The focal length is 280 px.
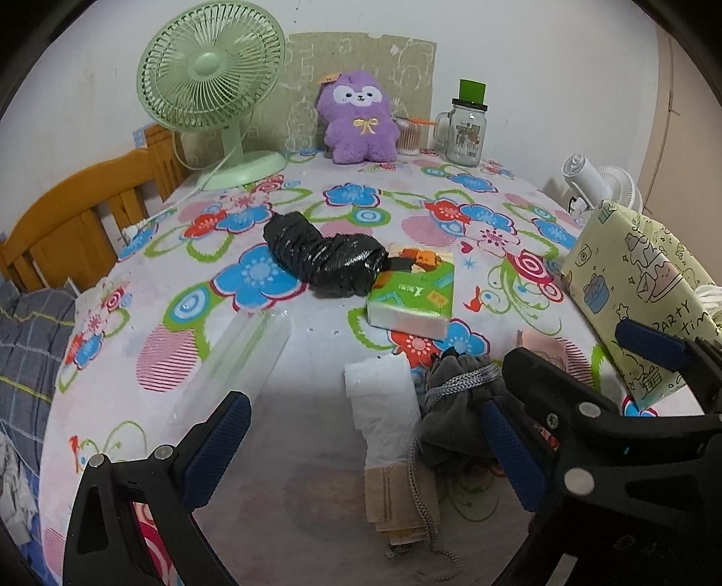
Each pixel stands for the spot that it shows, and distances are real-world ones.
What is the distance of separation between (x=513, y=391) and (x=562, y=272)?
0.188 m

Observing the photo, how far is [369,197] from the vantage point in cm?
32.9

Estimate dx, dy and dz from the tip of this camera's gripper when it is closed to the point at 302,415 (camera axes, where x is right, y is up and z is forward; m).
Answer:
(-0.033, -0.020, 0.011)

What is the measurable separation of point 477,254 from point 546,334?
4.10 inches

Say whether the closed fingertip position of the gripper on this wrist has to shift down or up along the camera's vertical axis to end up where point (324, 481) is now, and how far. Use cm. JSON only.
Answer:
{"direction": "down", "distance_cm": 4.6}

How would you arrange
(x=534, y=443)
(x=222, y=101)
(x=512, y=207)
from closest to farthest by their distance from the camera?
(x=534, y=443) < (x=222, y=101) < (x=512, y=207)

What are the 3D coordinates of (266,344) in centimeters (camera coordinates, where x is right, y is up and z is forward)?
(-6.3, -1.9, 17.3)

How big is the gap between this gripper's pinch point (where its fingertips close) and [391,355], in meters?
0.025

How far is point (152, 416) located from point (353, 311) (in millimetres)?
157

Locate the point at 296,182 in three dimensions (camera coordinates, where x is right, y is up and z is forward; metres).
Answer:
(-0.101, 0.197, 0.372)

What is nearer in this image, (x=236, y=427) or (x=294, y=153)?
(x=236, y=427)

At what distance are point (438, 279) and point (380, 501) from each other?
0.454ft

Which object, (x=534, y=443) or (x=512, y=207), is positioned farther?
(x=512, y=207)

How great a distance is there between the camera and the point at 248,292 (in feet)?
0.677

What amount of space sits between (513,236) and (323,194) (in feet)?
0.801

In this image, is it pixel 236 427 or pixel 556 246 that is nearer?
pixel 236 427

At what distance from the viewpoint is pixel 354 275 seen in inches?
7.41

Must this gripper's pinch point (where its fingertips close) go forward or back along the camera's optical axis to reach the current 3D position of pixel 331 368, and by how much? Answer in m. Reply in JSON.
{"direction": "forward", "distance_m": 0.032}

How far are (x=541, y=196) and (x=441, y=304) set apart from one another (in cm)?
43.3

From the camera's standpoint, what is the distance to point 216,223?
28.8cm

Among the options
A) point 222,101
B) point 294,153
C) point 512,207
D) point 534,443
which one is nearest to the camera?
point 534,443

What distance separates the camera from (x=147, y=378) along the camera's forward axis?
147mm

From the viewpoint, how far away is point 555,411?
0.063 meters

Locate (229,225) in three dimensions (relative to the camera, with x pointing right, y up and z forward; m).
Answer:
(-0.157, 0.104, 0.284)

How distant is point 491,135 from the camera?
55.5cm

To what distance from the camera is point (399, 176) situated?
15.57 inches

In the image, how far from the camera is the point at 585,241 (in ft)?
0.585
